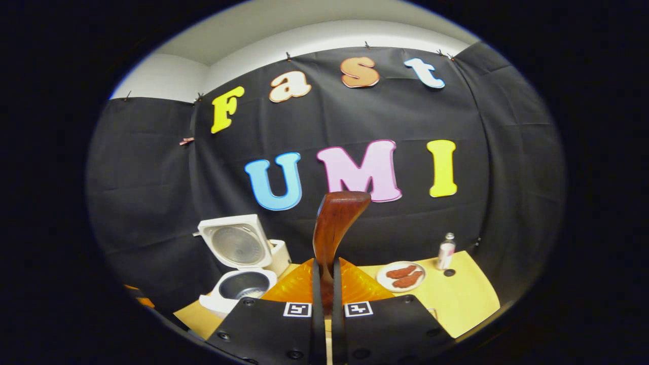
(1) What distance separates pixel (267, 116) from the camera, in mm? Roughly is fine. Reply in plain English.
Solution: Looking through the camera, pixel (267, 116) is about 778 mm away.
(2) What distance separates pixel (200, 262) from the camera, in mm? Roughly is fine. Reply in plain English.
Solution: Looking through the camera, pixel (200, 262) is about 819 mm away.
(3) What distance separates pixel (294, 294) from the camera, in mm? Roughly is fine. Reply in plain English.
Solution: Looking through the camera, pixel (294, 294) is about 76 mm away.
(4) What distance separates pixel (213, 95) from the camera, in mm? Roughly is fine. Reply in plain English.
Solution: Looking through the camera, pixel (213, 95) is about 766 mm away.
